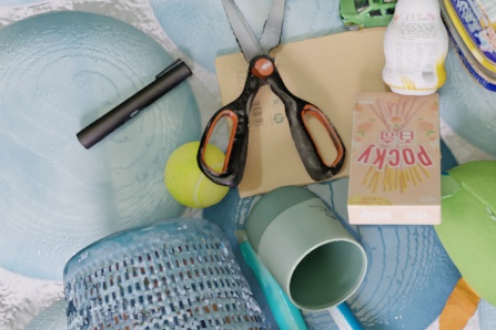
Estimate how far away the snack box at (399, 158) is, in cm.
95.9
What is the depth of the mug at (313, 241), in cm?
97.2
